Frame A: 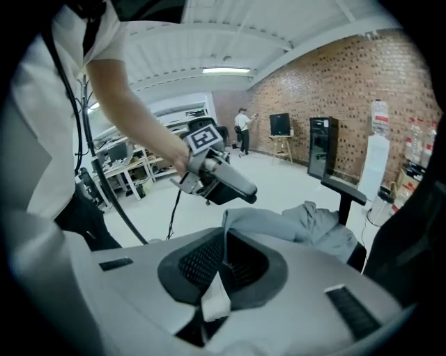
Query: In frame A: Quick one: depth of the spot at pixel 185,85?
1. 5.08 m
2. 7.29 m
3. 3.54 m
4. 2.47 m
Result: 4. 2.47 m
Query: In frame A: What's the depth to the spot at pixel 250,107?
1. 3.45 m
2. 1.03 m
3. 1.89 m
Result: 1. 3.45 m
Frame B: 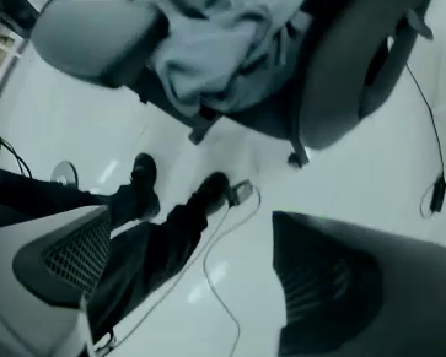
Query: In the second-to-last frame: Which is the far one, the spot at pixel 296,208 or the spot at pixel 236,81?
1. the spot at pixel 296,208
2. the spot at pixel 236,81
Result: 2. the spot at pixel 236,81
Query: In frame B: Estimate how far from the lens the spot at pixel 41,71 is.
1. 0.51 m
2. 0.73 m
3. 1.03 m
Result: 3. 1.03 m
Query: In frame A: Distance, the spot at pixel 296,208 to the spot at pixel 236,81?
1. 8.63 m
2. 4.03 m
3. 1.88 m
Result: 2. 4.03 m
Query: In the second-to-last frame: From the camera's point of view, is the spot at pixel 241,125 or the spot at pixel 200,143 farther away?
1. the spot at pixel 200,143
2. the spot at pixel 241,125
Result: 2. the spot at pixel 241,125
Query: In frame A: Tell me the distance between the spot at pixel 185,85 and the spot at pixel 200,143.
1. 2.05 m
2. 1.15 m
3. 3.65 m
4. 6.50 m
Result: 3. 3.65 m
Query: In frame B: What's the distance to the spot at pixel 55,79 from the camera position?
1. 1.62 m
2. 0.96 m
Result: 2. 0.96 m
